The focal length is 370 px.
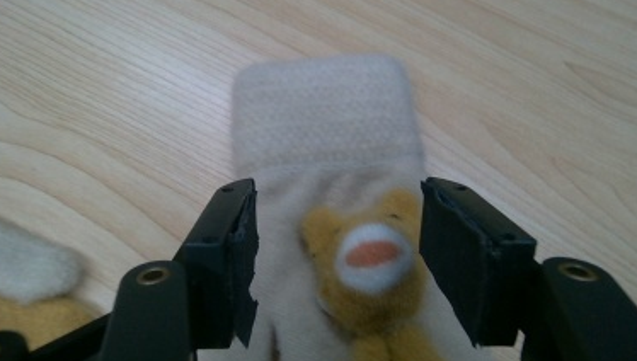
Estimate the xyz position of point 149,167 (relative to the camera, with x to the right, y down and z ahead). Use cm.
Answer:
(-6.9, -0.5, 14.8)

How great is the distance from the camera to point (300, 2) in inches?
7.37

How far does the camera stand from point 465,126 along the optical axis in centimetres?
17.2

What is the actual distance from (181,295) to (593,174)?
0.608 feet

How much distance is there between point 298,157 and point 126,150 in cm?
7.2

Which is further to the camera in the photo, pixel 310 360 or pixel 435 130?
pixel 435 130

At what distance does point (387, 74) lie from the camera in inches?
6.04

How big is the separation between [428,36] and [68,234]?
0.603 ft

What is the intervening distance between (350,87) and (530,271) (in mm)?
100

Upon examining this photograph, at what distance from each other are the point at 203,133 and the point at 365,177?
0.071 metres

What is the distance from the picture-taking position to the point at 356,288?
4.34 inches

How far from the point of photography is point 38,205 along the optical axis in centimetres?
13.8

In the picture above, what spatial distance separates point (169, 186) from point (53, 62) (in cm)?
8.1

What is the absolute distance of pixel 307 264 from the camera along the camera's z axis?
0.422 ft

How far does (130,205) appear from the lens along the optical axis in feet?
0.465

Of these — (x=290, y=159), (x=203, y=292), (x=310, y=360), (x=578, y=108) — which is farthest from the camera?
(x=578, y=108)

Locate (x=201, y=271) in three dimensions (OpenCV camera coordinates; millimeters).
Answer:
(-22, 17, 68)

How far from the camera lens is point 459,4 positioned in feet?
0.650

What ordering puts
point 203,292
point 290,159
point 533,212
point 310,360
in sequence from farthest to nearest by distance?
point 533,212, point 290,159, point 310,360, point 203,292

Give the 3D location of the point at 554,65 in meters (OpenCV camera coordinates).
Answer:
(0.120, -0.058, 0.190)

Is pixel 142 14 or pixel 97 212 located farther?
pixel 142 14

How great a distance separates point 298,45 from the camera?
0.178 metres

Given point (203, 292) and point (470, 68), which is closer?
point (203, 292)
